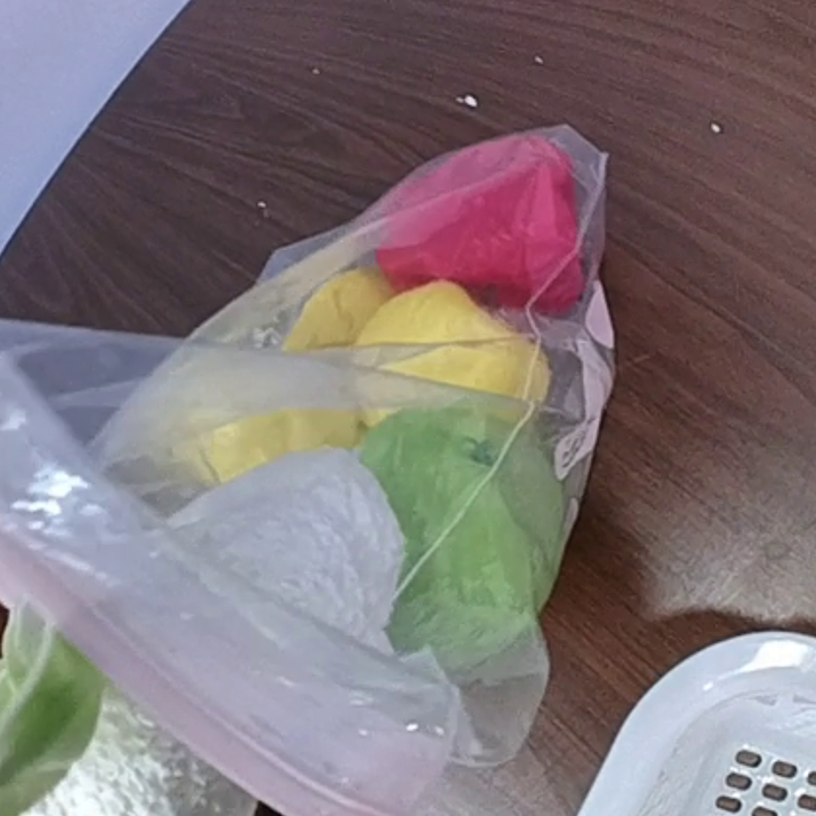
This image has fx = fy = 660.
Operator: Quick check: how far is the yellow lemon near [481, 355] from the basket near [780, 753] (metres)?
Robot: 0.194 m.
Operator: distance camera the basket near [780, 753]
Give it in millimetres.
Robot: 178 mm.
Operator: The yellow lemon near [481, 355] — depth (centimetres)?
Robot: 24.0 cm.
